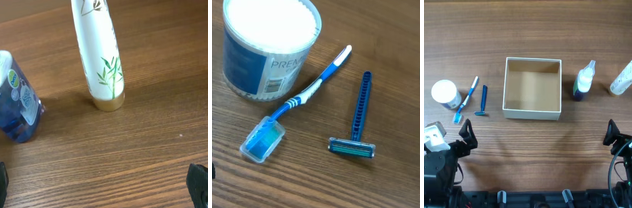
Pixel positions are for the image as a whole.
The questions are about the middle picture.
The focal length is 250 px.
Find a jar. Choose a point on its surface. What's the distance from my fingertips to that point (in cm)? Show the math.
Where the fingertips would meet: pixel (331, 159), depth ≈ 9.5 cm
Jar: pixel (248, 66), depth ≈ 20.1 cm
Ahead = object depth - fingertip depth = 20.1 - 9.5 = 10.6 cm
Right of the fingertips ≈ -6.8 cm
Down from the fingertips ≈ -3.7 cm
Straight-line distance = √(ahead² + right² + down²) = √(10.6² + (-6.8)² + (-3.7)²) = 13.1 cm
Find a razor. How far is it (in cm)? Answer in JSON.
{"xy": [360, 106], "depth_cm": 27.6}
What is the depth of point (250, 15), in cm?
19.6
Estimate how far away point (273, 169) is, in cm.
20.9
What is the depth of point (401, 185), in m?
0.24
